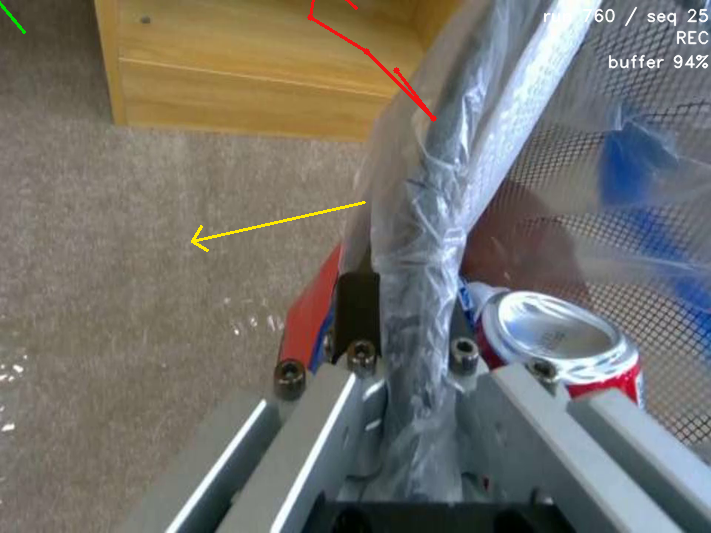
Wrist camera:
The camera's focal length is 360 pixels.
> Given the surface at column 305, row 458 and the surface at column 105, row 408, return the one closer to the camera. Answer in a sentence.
Of the surface at column 105, row 408 and the surface at column 305, row 458, the one nearer the lens is the surface at column 305, row 458.
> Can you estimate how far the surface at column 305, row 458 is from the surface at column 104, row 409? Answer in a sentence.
The Euclidean distance from the surface at column 104, row 409 to the surface at column 305, row 458 measures 16.1 inches.
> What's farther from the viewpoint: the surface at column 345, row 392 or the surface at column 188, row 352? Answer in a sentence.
Of the surface at column 345, row 392 and the surface at column 188, row 352, the more distant from the viewpoint is the surface at column 188, row 352.
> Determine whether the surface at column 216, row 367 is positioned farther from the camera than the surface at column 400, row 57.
No
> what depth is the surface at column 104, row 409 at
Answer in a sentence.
The surface at column 104, row 409 appears at a camera distance of 14.9 inches.
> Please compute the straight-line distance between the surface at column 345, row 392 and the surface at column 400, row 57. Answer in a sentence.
A string stretched from the surface at column 345, row 392 to the surface at column 400, row 57 would measure 26.9 inches.
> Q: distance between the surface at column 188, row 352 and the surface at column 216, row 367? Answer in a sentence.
The estimated distance from the surface at column 216, row 367 to the surface at column 188, row 352 is 1.4 inches.
